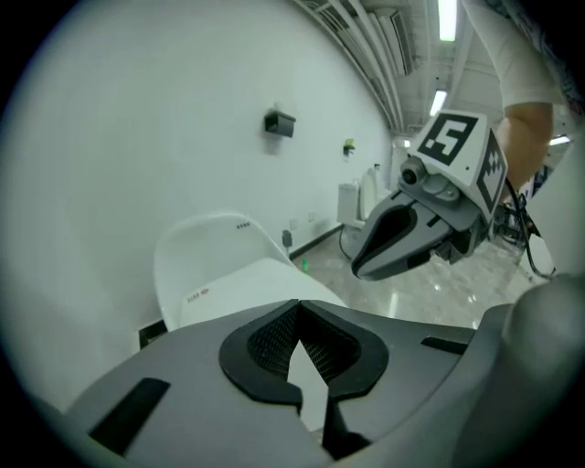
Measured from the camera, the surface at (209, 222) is 399 mm away.
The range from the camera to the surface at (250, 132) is 681 mm.
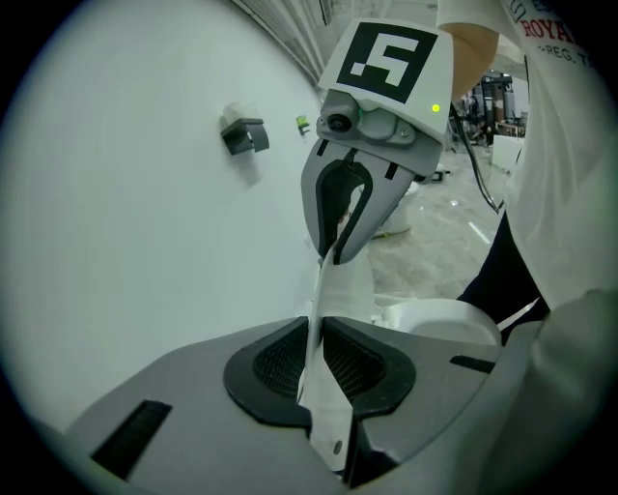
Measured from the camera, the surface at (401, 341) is 64 mm away.
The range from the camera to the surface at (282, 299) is 665 mm.
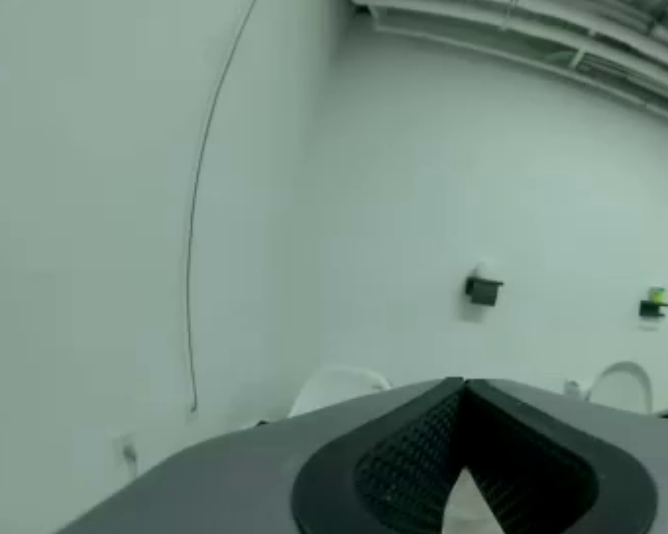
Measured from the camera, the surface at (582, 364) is 1292 mm away.
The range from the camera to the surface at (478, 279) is 1377 mm.
